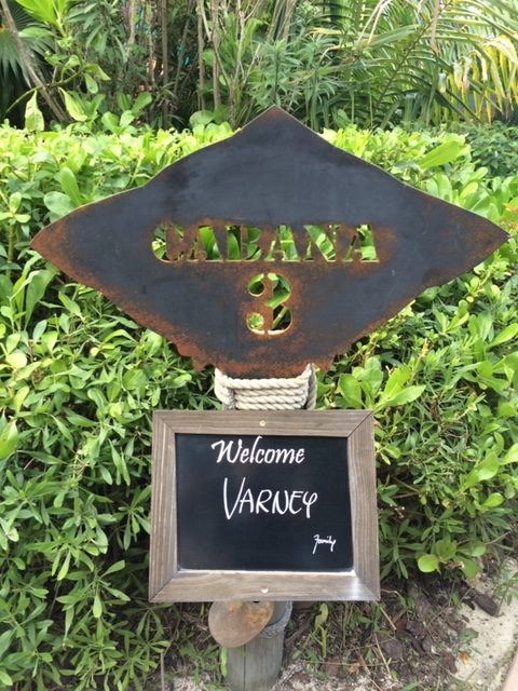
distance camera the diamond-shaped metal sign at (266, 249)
1.47 meters
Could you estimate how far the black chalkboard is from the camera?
1.56 meters
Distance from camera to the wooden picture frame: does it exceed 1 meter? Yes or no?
yes
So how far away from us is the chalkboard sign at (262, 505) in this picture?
1.56 meters
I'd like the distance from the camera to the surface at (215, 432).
1.53 meters
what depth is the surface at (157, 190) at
1.44 meters
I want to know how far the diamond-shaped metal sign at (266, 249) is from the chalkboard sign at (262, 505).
0.43 meters
